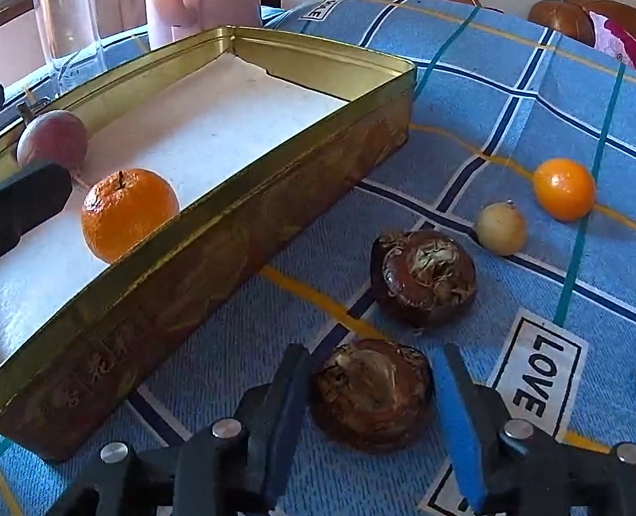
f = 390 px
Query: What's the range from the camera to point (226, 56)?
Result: 308 millimeters
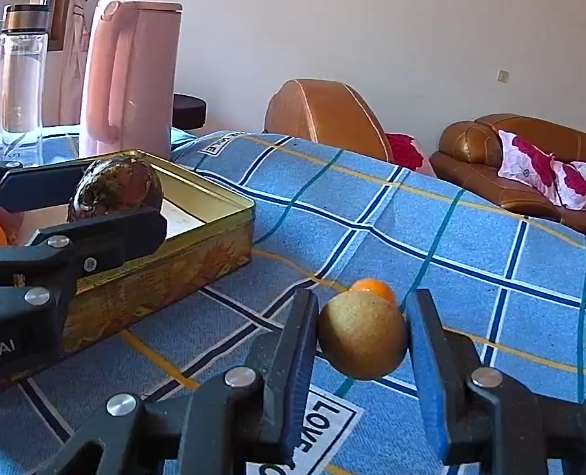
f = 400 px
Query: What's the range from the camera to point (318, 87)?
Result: 1473 millimeters
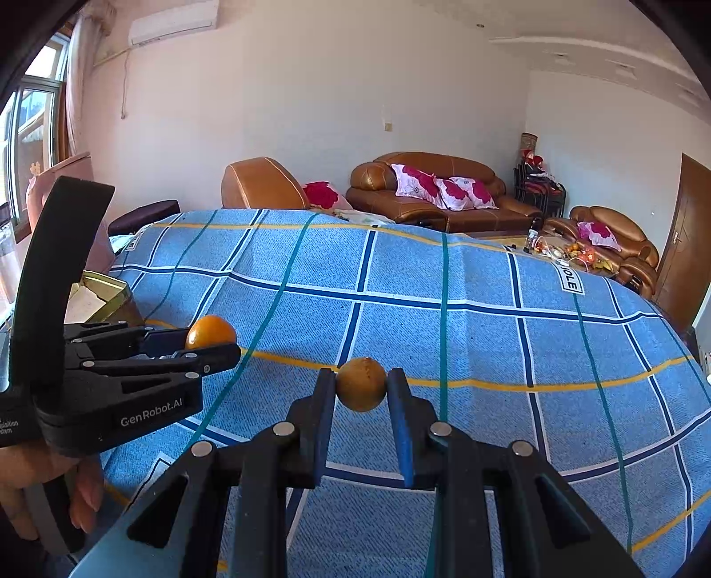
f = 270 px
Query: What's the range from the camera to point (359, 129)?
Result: 2233 millimeters
